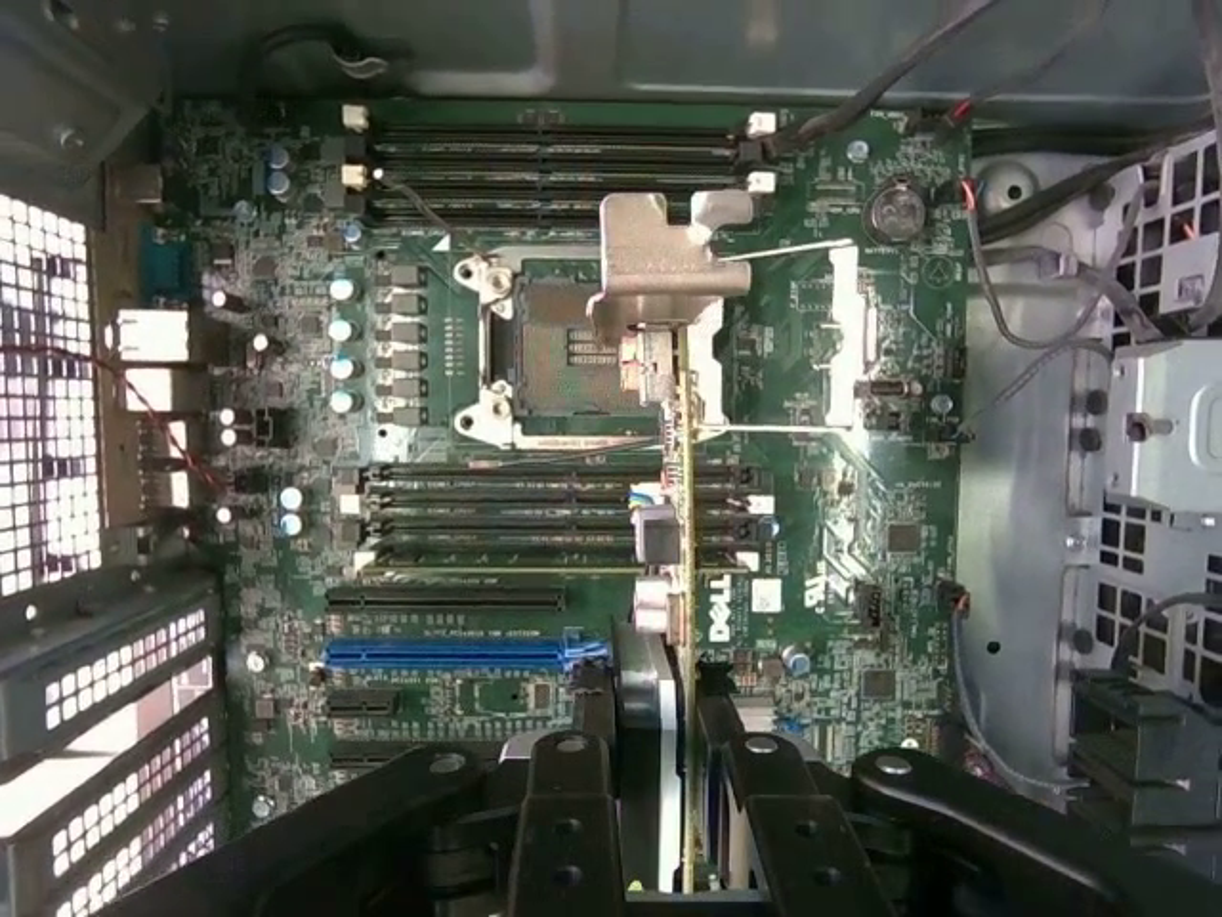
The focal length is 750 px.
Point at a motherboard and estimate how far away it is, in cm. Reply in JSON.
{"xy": [440, 449], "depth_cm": 28.5}
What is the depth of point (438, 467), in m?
0.283
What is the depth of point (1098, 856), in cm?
7.8
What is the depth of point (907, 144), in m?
0.282
